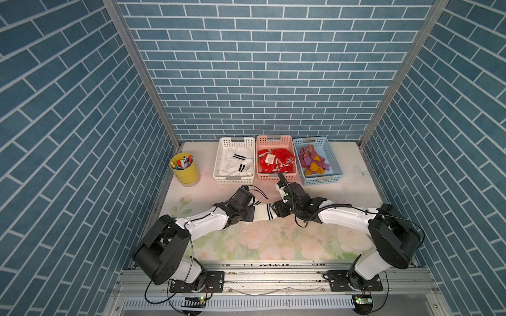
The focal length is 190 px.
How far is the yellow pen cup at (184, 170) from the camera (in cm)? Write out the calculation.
Edge pixels: (175, 174), (194, 165)
Physical span ≈ 10.7 cm
Span in the image = √((194 - 175)² + (174 - 165)²) = 21 px
Distance from the camera = focal length · physical span / span in the image = 190 · 10.7 / 21 = 96.8 cm
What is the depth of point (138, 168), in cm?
89.2
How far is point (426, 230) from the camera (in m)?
0.793
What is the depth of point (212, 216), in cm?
57.7
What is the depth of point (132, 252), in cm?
84.9
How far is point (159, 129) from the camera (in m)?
1.074
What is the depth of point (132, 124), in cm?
84.3
